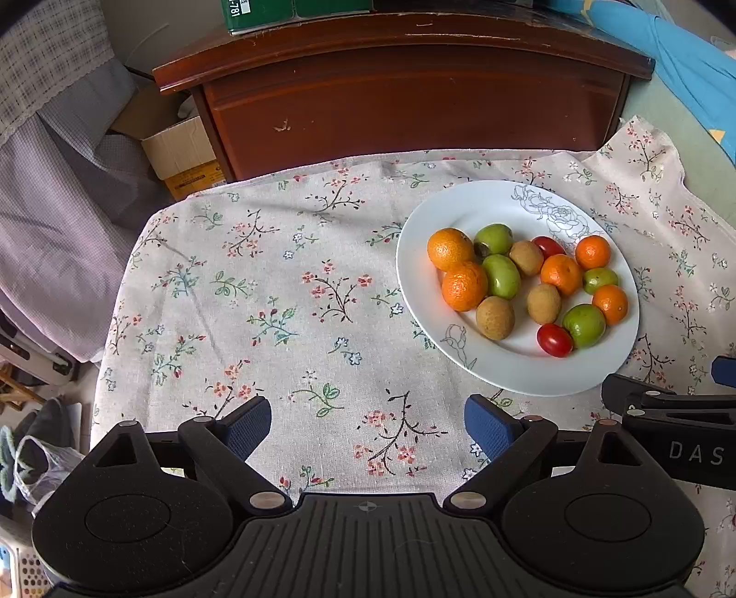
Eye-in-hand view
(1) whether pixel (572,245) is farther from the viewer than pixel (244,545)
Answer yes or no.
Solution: yes
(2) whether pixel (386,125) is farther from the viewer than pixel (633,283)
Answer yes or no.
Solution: yes
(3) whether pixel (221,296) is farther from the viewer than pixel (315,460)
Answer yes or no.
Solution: yes
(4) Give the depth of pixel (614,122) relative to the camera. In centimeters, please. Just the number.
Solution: 27.8
